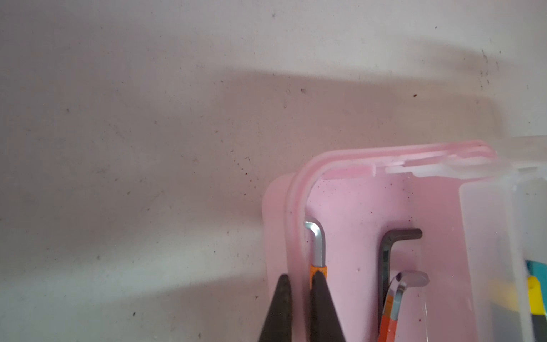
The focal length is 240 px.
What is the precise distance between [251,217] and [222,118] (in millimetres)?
63

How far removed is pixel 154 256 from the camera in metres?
0.14

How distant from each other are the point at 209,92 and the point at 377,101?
14.0cm

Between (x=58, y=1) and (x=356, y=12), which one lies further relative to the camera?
(x=356, y=12)

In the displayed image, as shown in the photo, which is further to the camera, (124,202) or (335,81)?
(335,81)

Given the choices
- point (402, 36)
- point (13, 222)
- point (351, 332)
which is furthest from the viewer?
point (402, 36)

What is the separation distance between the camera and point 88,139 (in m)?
0.14

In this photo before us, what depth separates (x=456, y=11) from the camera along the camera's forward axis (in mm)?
249

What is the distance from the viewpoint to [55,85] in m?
0.13

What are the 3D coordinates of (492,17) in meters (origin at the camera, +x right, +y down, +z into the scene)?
(0.287, -0.188, 0.274)

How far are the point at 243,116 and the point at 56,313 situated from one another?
0.433ft

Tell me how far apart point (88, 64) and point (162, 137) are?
0.05 metres

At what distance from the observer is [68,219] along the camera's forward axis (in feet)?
0.43

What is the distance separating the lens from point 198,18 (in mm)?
155

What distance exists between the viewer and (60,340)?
13.1 cm

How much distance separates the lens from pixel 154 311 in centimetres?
14.3

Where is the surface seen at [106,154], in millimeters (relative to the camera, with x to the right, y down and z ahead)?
(-88, -9, 138)

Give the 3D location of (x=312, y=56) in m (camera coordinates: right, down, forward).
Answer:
(0.031, -0.084, 0.181)

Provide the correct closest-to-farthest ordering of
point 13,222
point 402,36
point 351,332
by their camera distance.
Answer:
point 13,222, point 351,332, point 402,36

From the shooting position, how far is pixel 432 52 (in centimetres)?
22.9

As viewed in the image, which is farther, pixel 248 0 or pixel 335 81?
pixel 335 81

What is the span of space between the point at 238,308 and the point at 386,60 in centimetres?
22.1

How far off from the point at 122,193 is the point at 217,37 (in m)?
0.11
